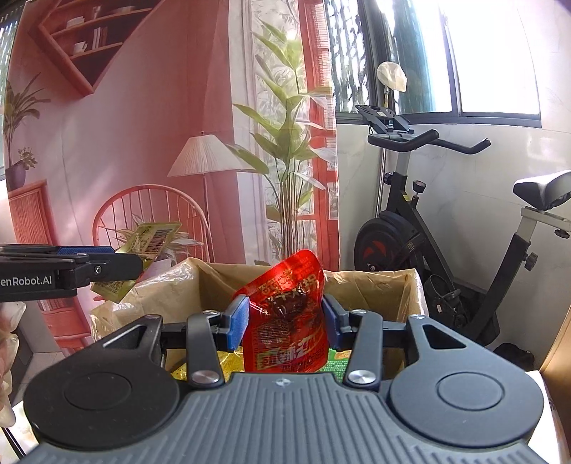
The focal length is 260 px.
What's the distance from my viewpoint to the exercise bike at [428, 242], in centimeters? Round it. I'd estimate 90 cm.
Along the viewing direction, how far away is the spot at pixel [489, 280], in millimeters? That's 866 mm.
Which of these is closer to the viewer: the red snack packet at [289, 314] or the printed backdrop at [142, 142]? That would be the red snack packet.
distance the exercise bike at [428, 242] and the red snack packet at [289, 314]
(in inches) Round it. Roughly 37 in.
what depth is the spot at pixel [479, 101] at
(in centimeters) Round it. Maybe 87 cm.
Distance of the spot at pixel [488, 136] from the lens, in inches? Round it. Depth: 30 in.
